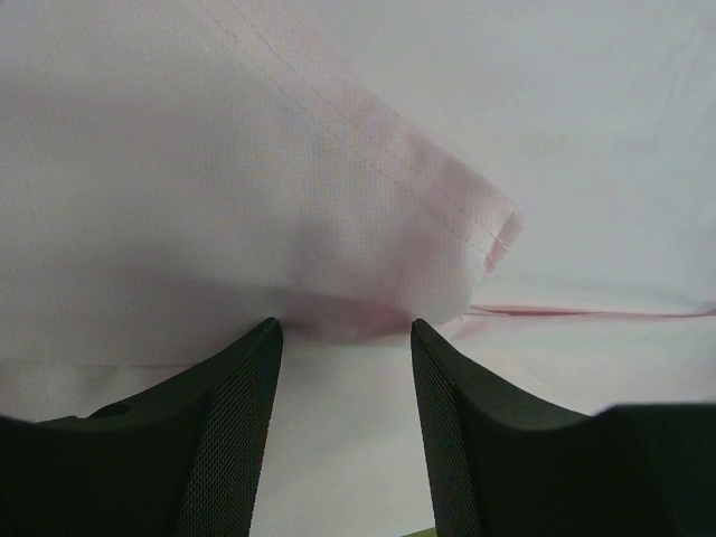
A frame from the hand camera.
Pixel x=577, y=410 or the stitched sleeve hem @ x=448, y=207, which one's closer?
stitched sleeve hem @ x=448, y=207

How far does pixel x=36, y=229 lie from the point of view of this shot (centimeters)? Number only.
12.2

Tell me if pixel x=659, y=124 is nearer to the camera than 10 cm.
no

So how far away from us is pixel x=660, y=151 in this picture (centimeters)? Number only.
22.3

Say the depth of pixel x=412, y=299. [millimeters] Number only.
180

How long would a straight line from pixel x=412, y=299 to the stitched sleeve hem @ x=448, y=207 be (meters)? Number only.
0.040

